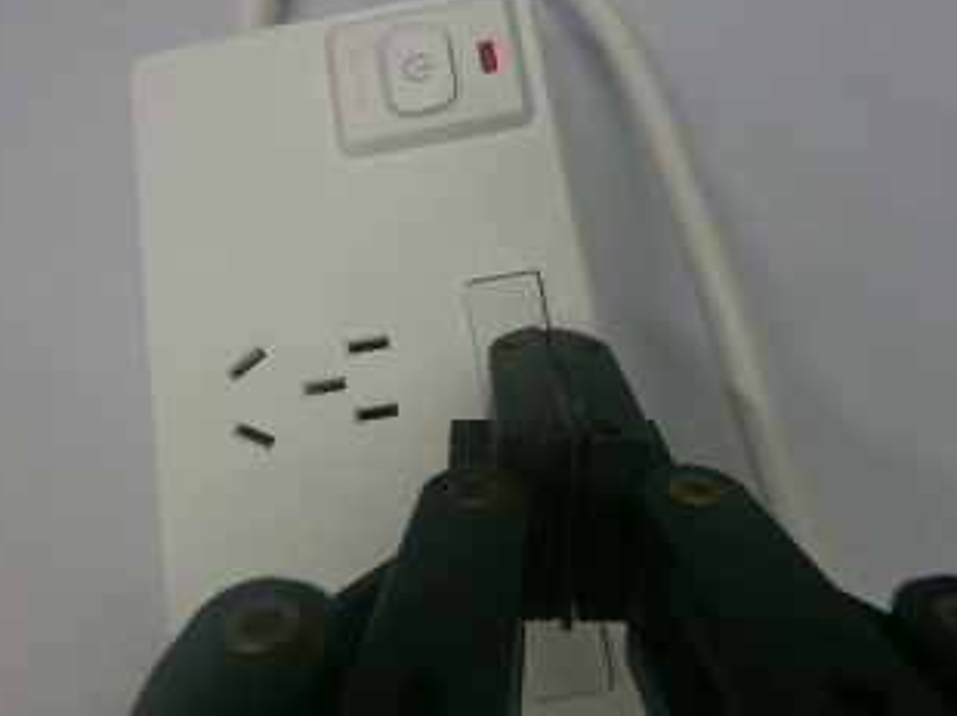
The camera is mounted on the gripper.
Suppose the narrow rectangular panel at column 504, row 307 is moved to where the socket at column 313, row 387 now sits. Which way does it go in the image, left or right?
left
If the photo were cut along a vertical line running between the narrow rectangular panel at column 504, row 307 and the socket at column 313, row 387, which piece would hold the socket at column 313, row 387, the right or left one?
left
